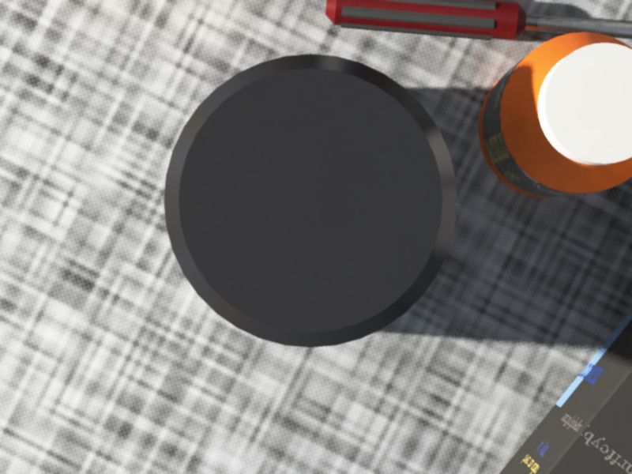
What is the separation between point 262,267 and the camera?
45.2 centimetres

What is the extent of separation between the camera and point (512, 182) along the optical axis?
0.54 meters

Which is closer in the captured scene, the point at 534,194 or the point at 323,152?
the point at 323,152

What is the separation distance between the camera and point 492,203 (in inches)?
22.12

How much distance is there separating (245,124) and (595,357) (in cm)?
16.2

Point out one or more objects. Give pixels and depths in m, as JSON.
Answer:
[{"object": "screwdriver", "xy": [460, 19], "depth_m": 0.549}]

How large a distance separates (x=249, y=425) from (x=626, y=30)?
0.551 ft

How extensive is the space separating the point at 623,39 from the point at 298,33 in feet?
0.33

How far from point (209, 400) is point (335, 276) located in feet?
0.41

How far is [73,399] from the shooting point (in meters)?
0.56

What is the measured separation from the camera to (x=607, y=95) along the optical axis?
450 millimetres

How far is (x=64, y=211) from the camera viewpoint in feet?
1.84

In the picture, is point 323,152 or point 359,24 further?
point 359,24

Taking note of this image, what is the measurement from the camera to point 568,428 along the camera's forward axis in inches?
20.33

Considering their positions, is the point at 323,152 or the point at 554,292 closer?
the point at 323,152

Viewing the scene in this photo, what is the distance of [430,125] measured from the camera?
0.45 metres

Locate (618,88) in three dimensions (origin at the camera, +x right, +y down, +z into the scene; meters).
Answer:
(0.075, -0.037, 0.450)

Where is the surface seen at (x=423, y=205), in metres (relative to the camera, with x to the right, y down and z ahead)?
(0.027, -0.008, 0.452)
